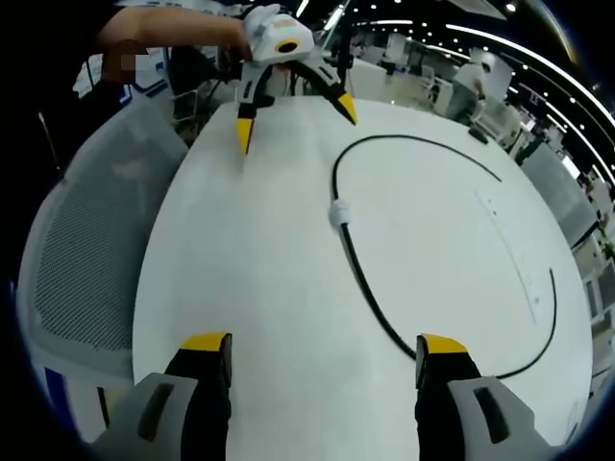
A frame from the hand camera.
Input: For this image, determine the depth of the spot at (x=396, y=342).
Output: Roughly 17.0 cm
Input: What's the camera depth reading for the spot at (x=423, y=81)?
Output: Roughly 320.9 cm
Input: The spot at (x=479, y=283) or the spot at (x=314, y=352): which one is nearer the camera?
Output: The spot at (x=314, y=352)
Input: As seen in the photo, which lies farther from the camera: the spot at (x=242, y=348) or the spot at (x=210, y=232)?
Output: The spot at (x=210, y=232)
